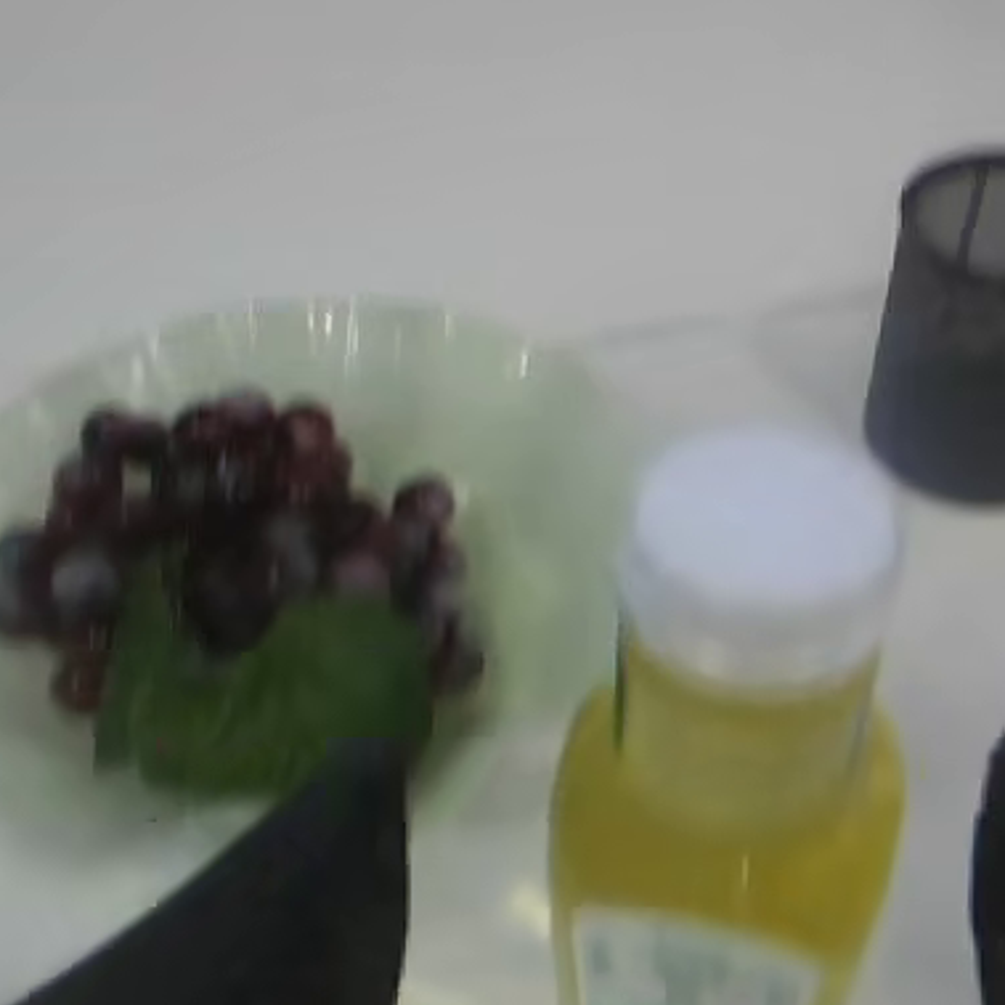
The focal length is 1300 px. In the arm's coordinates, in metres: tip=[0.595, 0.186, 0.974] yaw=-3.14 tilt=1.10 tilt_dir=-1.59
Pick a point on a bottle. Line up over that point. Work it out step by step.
Bottle: at (735, 807)
Where the gripper would land: below the picture
Offset right in the picture ≈ 0.012 m
Offset up in the picture ≈ 0.038 m
Picture right, in the arm's axes = (cos(yaw), sin(yaw)) = (cos(-3.14), sin(-3.14)) = (-1.000, -0.002)
Picture up, in the arm's axes = (-sin(yaw), cos(yaw)) = (0.002, -1.000)
Move = offset right * picture right + offset up * picture up = 0.012 * (-1.000, -0.002) + 0.038 * (0.002, -1.000) = (-0.012, -0.038) m
Target = tip + move = (0.595, 0.186) + (-0.012, -0.038) = (0.583, 0.148) m
Distance to move = sqrt((-0.012)^2 + (-0.038)^2) = 0.040 m
Lined up to begin with (within 0.02 m)? 0.040 >= 0.02, so no
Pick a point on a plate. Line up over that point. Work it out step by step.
Plate: at (510, 407)
Where the gripper would land: below the picture
Offset right in the picture ≈ -0.046 m
Offset up in the picture ≈ 0.250 m
Picture right, in the arm's axes = (cos(yaw), sin(yaw)) = (cos(-3.14), sin(-3.14)) = (-1.000, -0.002)
Picture up, in the arm's axes = (-sin(yaw), cos(yaw)) = (0.002, -1.000)
Move = offset right * picture right + offset up * picture up = -0.046 * (-1.000, -0.002) + 0.250 * (0.002, -1.000) = (0.046, -0.250) m
Target = tip + move = (0.595, 0.186) + (0.046, -0.250) = (0.641, -0.064) m
Distance to move = sqrt(0.046^2 + (-0.250)^2) = 0.254 m
Lined up to begin with (within 0.02 m)? 0.254 >= 0.02, so no
